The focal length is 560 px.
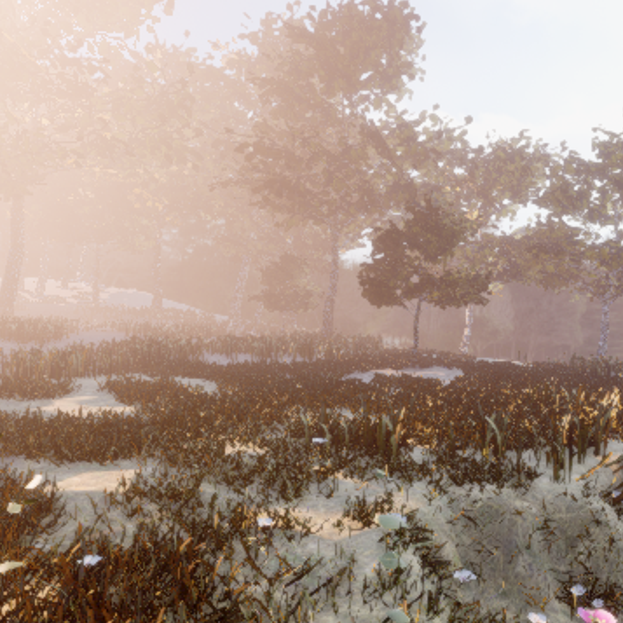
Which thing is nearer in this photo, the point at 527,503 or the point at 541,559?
the point at 541,559

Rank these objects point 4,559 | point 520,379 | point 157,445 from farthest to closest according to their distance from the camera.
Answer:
point 520,379, point 157,445, point 4,559

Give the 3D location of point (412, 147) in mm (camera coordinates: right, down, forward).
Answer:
(7093, -11375, 38135)

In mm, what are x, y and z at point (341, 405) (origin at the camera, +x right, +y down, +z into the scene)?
(894, 2667, 15913)

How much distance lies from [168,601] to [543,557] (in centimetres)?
574

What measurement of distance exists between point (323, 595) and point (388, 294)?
24300mm

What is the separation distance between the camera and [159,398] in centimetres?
1607

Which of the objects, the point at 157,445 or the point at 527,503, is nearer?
the point at 527,503

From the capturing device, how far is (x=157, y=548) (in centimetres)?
599

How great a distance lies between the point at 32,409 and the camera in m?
14.6

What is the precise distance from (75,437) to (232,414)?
160 inches

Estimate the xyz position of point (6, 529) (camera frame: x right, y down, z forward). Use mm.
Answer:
(-3625, 2600, 6928)

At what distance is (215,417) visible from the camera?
44.4 feet

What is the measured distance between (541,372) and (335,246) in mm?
22460

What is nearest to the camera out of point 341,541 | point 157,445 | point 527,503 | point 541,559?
point 341,541

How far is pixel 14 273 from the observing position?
49.8 metres

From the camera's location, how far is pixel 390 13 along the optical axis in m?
39.5

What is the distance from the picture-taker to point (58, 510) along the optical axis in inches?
311

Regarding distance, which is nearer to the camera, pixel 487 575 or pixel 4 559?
pixel 4 559

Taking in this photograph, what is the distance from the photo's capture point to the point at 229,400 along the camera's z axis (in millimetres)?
15292

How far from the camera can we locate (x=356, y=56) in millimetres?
41749

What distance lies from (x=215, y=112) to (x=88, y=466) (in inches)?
2517

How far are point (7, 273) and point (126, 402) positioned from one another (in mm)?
40010
